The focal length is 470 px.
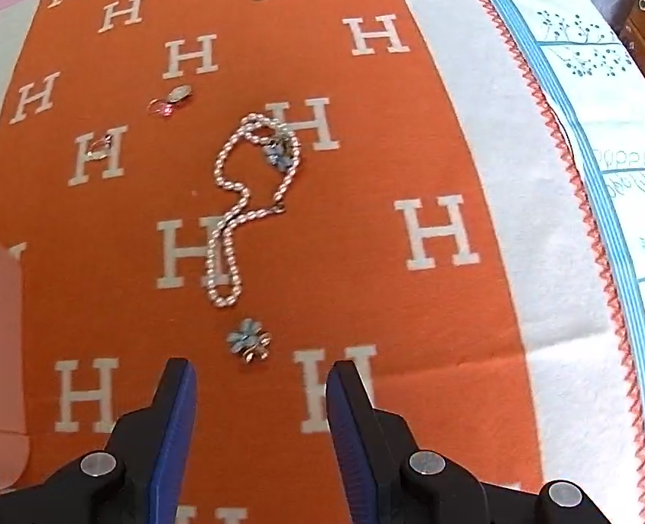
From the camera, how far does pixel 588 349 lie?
0.800ft

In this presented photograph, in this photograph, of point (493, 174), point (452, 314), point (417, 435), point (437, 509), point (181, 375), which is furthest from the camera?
point (493, 174)

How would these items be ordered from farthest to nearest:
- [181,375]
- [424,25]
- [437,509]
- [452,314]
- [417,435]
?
[424,25] > [452,314] > [417,435] > [181,375] > [437,509]

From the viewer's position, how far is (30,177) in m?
0.307

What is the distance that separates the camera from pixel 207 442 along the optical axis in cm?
23.5

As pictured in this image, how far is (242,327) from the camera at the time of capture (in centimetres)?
25.5

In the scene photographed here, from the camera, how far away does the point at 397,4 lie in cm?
35.2

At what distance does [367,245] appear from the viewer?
27.3 cm

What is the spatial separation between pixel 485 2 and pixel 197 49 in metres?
0.251

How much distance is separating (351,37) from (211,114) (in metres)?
0.126

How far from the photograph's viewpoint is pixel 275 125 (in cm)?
29.9

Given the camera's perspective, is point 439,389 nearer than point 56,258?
Yes

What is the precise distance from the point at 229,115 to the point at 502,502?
0.296 m

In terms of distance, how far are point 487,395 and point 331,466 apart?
90mm

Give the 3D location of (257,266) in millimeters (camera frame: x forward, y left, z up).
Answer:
(271, 37, -3)

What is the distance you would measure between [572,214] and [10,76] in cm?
48.8

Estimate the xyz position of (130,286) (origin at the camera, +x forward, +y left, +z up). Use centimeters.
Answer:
(27.0, 11.6, -1.5)

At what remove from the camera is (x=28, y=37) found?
1.243ft

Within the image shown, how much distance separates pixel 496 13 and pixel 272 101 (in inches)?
8.43

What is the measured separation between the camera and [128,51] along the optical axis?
1.149 ft

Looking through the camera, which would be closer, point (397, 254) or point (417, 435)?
point (417, 435)

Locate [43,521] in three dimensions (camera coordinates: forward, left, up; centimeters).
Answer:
(5.6, 4.1, -4.1)

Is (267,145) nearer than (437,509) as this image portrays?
No
